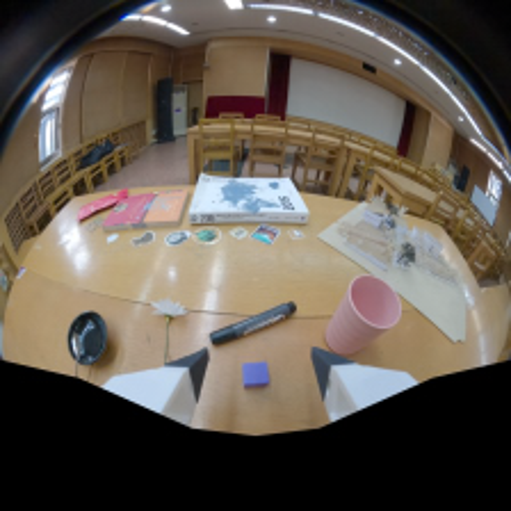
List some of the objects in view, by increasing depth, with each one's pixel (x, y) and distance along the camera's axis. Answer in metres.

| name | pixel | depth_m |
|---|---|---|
| purple block | [254, 372] | 0.206 |
| pink cup | [368, 309] | 0.254 |
| white flower | [172, 309] | 0.269 |
| black marker pen | [284, 311] | 0.279 |
| sticker | [147, 238] | 0.404 |
| sticker | [176, 238] | 0.411 |
| sticker | [206, 236] | 0.423 |
| sticker | [238, 233] | 0.436 |
| sticker | [265, 233] | 0.444 |
| red book | [128, 213] | 0.447 |
| orange book | [167, 208] | 0.469 |
| white box | [215, 199] | 0.483 |
| wooden chair | [215, 135] | 1.857 |
| wooden chair | [320, 160] | 2.169 |

